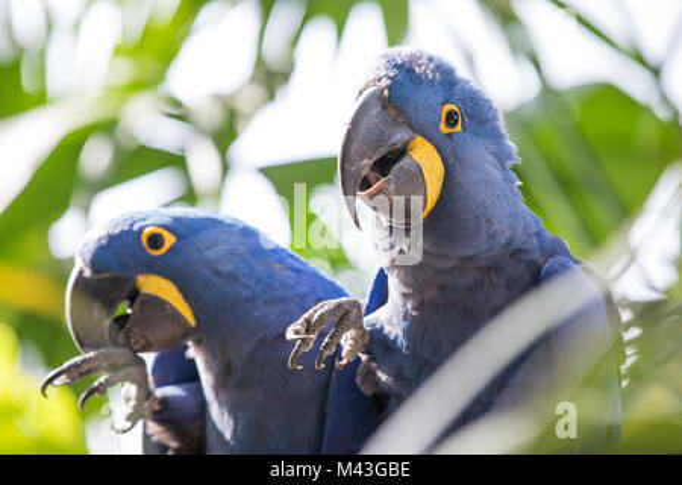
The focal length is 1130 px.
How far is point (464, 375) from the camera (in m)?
0.881
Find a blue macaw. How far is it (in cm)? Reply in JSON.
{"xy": [450, 247], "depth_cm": 85.5}
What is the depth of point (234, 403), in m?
0.993
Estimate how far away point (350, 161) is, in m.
0.827
